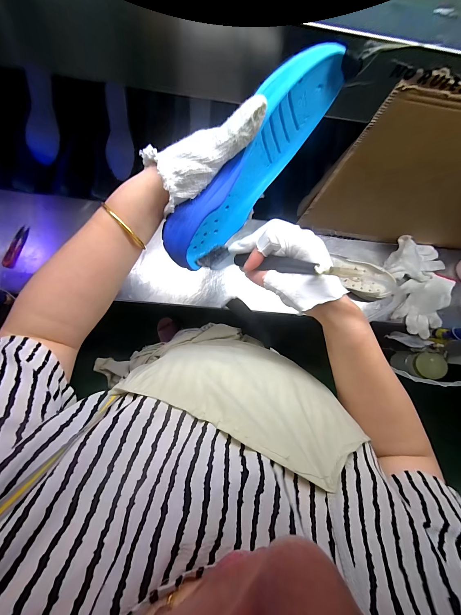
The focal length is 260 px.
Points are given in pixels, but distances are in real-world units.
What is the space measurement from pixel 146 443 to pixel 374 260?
2.368ft

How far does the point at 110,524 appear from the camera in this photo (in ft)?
0.475

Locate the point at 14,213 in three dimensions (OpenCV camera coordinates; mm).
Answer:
(-508, -221, 601)

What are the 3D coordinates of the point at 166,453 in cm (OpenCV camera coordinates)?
(-4.5, 10.4, 18.2)

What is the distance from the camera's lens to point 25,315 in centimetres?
24.4

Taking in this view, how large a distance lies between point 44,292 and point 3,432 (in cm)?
12.3

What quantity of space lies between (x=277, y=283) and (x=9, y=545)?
0.239 meters

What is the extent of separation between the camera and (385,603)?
0.470 feet

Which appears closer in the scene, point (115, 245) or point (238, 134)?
point (238, 134)

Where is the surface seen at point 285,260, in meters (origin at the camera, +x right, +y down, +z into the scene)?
(0.056, -0.048, 0.261)

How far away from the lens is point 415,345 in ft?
2.344

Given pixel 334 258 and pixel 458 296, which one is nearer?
pixel 334 258

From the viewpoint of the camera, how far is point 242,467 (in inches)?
6.68

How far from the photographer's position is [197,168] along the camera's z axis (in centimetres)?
23.7

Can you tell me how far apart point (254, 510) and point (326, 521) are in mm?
54

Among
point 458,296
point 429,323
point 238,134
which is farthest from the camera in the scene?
point 458,296

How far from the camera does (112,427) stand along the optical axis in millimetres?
183

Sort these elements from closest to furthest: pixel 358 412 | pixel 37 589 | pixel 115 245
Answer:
pixel 37 589, pixel 115 245, pixel 358 412

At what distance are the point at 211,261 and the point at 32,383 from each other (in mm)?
211

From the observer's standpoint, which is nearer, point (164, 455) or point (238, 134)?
point (164, 455)

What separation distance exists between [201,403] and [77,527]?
4.06 inches

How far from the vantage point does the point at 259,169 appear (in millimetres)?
304

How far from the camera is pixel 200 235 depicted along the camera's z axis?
307mm
